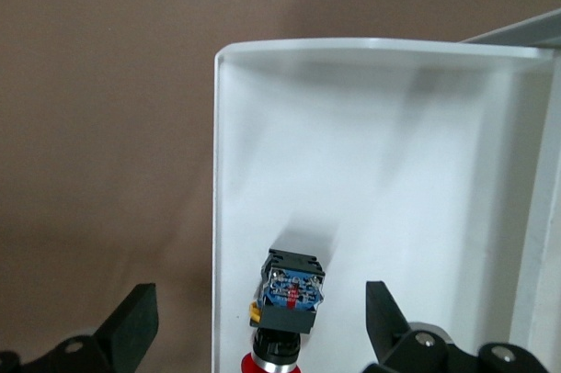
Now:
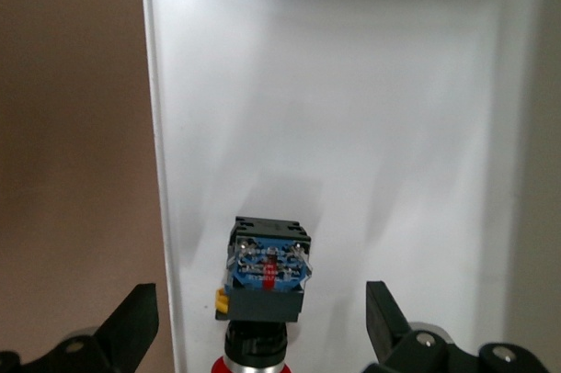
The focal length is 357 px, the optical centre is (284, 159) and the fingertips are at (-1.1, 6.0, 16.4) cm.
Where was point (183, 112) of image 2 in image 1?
[235, 172]
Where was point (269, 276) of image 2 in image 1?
[292, 298]
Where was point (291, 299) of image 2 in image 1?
[307, 317]
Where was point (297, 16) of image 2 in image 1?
[325, 106]
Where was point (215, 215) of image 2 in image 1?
[254, 247]
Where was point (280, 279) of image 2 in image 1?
[300, 301]
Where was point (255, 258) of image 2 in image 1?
[283, 284]
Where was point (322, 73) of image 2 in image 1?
[342, 147]
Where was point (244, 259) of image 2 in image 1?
[275, 284]
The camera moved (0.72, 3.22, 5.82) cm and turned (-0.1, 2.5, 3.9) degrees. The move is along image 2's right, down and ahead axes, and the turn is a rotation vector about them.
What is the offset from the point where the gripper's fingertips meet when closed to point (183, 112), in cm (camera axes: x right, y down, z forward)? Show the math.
Match in image 1: (235, 172)
Lens distortion: small
Corrected for the turn = (235, 172) rotated by (0.1, -2.5, -3.9) degrees = (220, 175)
Shift in y = 175 - 112 = 63 px
Pixels from centre = 175 - 159 = 16 px
Depth = (focal length × move down - pixels from centre × move ahead) / shift = (357 × 3.22 - 16 × 5.82) / 63 = (1149.54 - 93.12) / 63 = 1056.42 / 63 = 16.8 cm
Right of the camera = (x - centre x) × depth / focal length = (183 - 284) × 16.8 / 357 = -4.8 cm
Down from the camera = (y - centre y) × depth / focal length = (112 - 159) × 16.8 / 357 = -2.2 cm
Offset = (right, down, depth) - fingertips = (-4.8, -2.2, 16.8) - (-1.1, 6.0, 16.4) = (-3.7, -8.2, 0.4) cm
Between the fingers? no
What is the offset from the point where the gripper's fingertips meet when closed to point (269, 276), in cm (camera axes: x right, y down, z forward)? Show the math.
Match in image 1: (292, 298)
Lens distortion: small
Corrected for the turn = (292, 298) rotated by (0.1, -2.5, -3.9) degrees = (286, 297)
Shift in y = 297 - 276 = 21 px
Pixels from centre = 297 - 159 = 138 px
Depth = (focal length × move down - pixels from centre × move ahead) / shift = (357 × 3.22 - 138 × 5.82) / 21 = (1149.54 - 803.16) / 21 = 346.38 / 21 = 16.5 cm
Right of the camera = (x - centre x) × depth / focal length = (269 - 284) × 16.5 / 357 = -0.7 cm
Down from the camera = (y - centre y) × depth / focal length = (276 - 159) × 16.5 / 357 = 5.4 cm
Offset = (right, down, depth) - fingertips = (-0.7, 5.4, 16.5) - (-1.1, 6.0, 16.4) = (0.4, -0.6, 0.1) cm
Between the fingers? yes
